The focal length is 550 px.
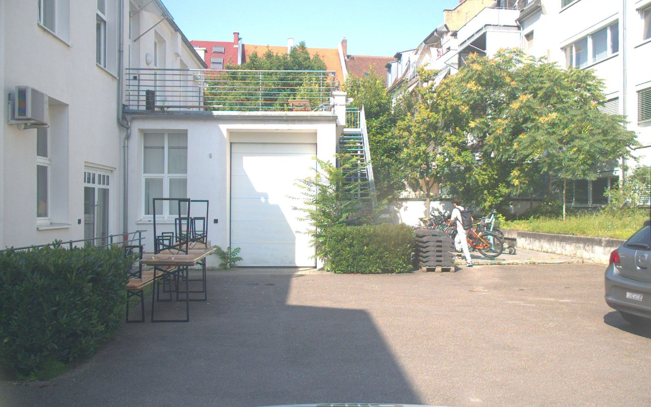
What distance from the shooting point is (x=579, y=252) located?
52.3ft

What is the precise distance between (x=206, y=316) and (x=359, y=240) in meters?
5.81

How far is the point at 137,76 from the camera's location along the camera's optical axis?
1666 cm

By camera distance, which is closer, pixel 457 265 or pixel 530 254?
pixel 457 265

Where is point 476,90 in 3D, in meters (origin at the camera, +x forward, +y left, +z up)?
(21.24, -5.65, 4.08)

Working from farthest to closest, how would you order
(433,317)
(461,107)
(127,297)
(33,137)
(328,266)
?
(461,107), (328,266), (33,137), (433,317), (127,297)

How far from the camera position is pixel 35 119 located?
9.19m

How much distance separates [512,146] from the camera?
2109 centimetres

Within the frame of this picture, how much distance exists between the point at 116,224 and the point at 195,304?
21.7ft

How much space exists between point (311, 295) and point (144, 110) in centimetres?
1017

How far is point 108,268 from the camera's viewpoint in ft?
17.4

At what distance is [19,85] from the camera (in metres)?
9.42

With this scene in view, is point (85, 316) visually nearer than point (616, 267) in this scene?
Yes

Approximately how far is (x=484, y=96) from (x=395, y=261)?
1084 centimetres

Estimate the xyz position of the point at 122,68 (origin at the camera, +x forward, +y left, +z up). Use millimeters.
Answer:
(14327, 5458, 3278)

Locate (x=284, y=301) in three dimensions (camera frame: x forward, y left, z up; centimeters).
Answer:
(888, 75, -156)

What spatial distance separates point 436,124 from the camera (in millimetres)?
22203

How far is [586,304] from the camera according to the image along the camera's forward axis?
29.3 feet

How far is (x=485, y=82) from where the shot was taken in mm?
21256

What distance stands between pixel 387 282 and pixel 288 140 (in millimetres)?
5603

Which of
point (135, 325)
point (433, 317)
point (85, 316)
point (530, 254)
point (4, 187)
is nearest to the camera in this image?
point (85, 316)

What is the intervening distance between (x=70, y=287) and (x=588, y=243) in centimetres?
1433

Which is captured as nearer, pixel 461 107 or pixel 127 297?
pixel 127 297
